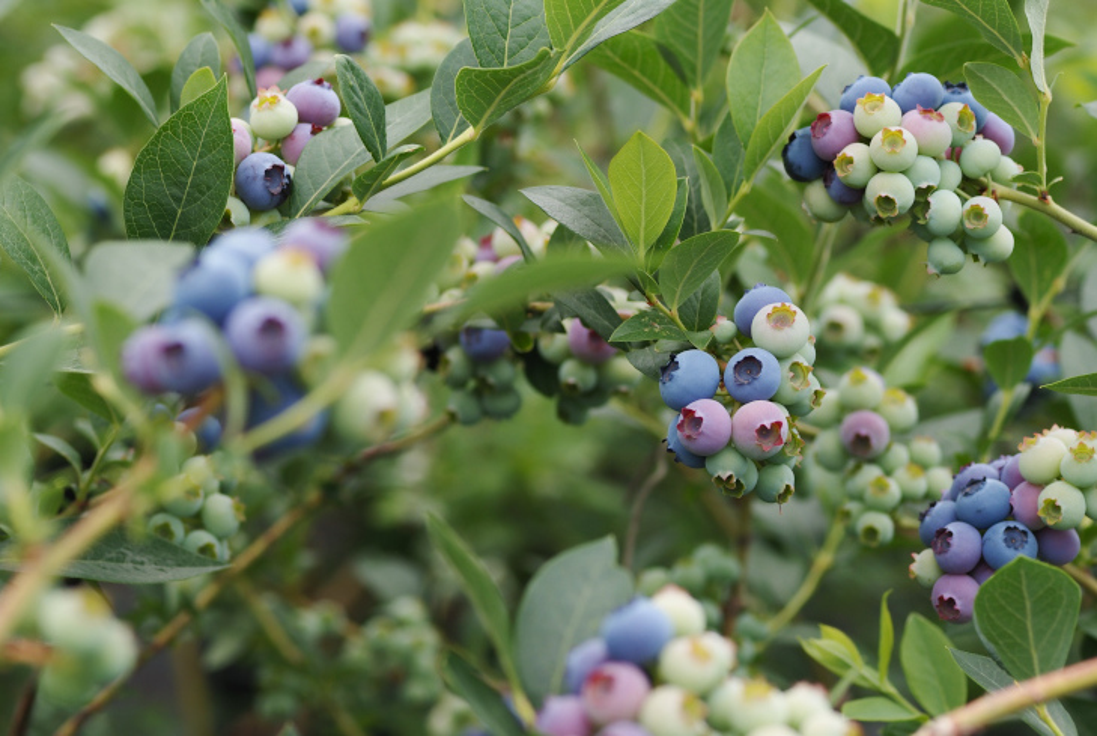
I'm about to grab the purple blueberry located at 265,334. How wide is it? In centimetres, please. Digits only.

1.4

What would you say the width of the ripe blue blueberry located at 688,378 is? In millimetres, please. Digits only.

15

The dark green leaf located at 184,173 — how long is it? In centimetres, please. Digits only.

4.2

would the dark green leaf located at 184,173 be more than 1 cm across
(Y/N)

Y.

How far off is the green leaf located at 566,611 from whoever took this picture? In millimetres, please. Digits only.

324

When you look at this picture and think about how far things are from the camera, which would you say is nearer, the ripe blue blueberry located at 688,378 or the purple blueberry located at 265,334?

purple blueberry

